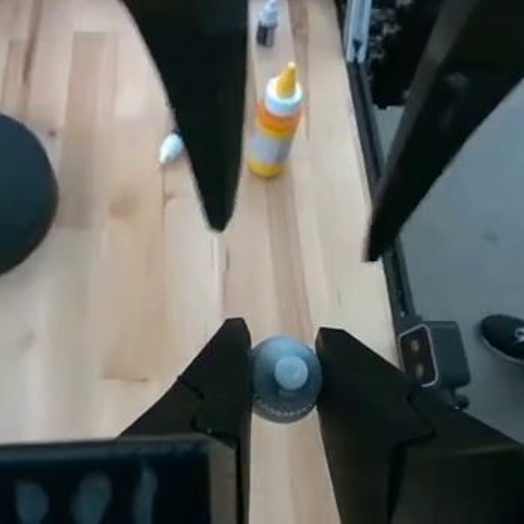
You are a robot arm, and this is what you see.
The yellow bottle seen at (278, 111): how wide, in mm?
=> 32mm
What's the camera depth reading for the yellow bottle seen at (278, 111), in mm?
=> 359mm
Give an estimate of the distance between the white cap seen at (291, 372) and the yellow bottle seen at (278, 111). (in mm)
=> 300mm
